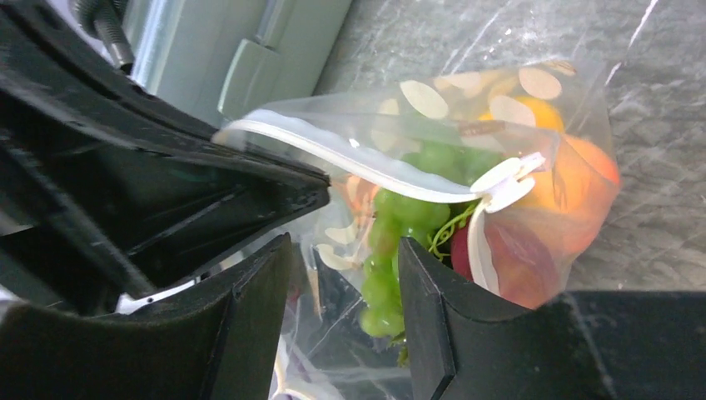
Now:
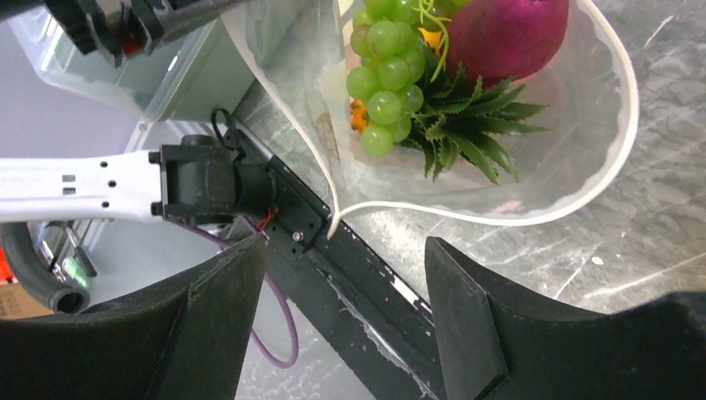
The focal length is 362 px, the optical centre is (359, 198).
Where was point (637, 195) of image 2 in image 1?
[626, 243]
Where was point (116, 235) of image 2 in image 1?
hidden
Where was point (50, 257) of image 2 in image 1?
hidden
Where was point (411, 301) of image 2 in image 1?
hidden
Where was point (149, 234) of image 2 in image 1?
hidden
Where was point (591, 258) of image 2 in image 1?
hidden
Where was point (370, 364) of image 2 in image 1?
out of view
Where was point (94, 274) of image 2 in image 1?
hidden
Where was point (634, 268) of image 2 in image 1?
hidden
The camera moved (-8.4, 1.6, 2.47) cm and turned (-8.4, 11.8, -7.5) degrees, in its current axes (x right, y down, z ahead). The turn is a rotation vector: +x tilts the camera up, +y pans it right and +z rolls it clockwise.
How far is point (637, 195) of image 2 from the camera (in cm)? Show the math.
Same point in image 1: (626, 243)
Lens distortion: small
Corrected for the turn = (626, 243) rotated by (8.4, -11.8, 7.5) degrees = (519, 213)
Parallax in x = 519 − 637 = -118 px
Pixels from centre = 519 − 359 = 160 px
Depth = (focal length × move right − pixels from centre × move ahead) / parallax = (362 × (-8.4) − 160 × 2.47) / (-118) = (-3040.8 − 395.2) / (-118) = -3436 / (-118) = 29.1 cm
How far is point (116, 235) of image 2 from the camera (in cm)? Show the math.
Same point in image 1: hidden, so can't triangulate
Depth ≈ 62.6 cm
